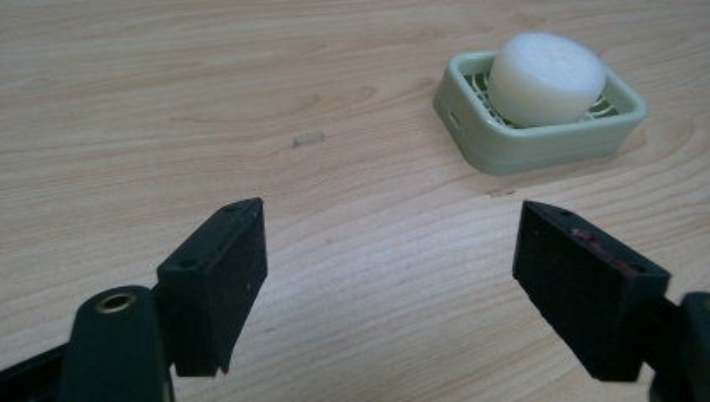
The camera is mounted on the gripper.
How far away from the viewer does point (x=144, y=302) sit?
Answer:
about 2.5 inches
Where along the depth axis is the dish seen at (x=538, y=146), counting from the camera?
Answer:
about 8.6 inches
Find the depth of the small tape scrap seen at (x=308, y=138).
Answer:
about 9.3 inches
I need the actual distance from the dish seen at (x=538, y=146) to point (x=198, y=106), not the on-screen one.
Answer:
about 8.6 inches
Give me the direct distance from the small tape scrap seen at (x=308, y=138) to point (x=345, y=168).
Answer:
about 1.3 inches
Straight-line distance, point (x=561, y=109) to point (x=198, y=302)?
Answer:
about 8.8 inches
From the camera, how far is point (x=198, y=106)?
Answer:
about 9.5 inches
